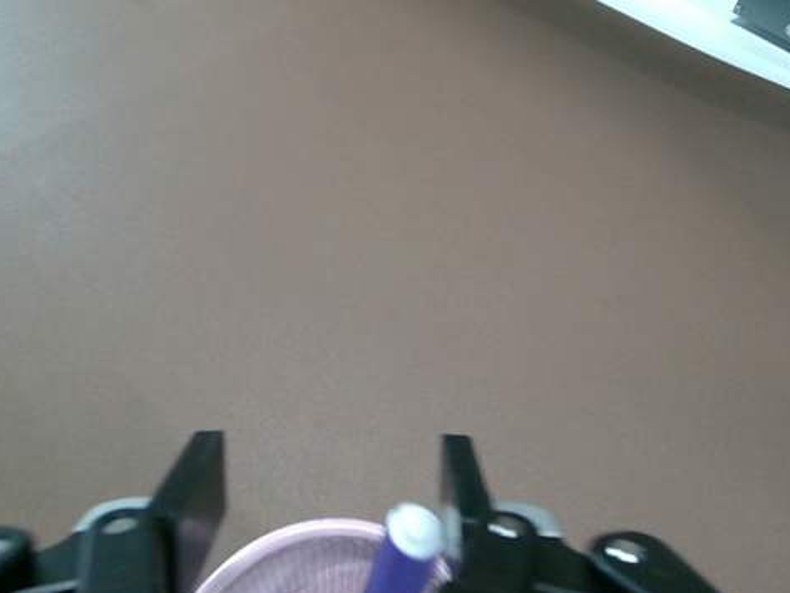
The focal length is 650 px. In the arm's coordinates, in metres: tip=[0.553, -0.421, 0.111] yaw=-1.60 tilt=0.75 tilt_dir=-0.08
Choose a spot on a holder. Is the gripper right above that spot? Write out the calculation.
Holder: at (292, 570)
Going straight down, the gripper lands at: (335, 550)
Gap right in the image: about -0.016 m
Gap up in the image: about -0.005 m
Image right, in the arm's axes = (cos(yaw), sin(yaw)) = (cos(-1.60), sin(-1.60)) = (-0.029, -1.000)
Image up, in the arm's axes = (-sin(yaw), cos(yaw)) = (1.000, -0.029)
Move = gap right * image right + gap up * image up = -0.016 * (-0.029, -1.000) + (-0.005) * (1.000, -0.029) = (-0.005, 0.016) m
Target = tip + move = (0.553, -0.421) + (-0.005, 0.016) = (0.548, -0.405) m
Distance to move = sqrt((-0.005)^2 + 0.016^2) = 0.017 m
Lined up (within 0.02 m)? 0.017 < 0.02, so yes
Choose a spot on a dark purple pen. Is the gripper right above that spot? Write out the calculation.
Dark purple pen: at (404, 563)
Going straight down, the gripper lands at: (335, 550)
Gap right in the image: about 0.018 m
Gap up in the image: about -0.023 m
Image right, in the arm's axes = (cos(yaw), sin(yaw)) = (cos(-1.60), sin(-1.60)) = (-0.029, -1.000)
Image up, in the arm's axes = (-sin(yaw), cos(yaw)) = (1.000, -0.029)
Move = gap right * image right + gap up * image up = 0.018 * (-0.029, -1.000) + (-0.023) * (1.000, -0.029) = (-0.024, -0.017) m
Target = tip + move = (0.553, -0.421) + (-0.024, -0.017) = (0.529, -0.438) m
Distance to move = sqrt((-0.024)^2 + (-0.017)^2) = 0.029 m
Lined up (within 0.02 m)? 0.029 >= 0.02, so no
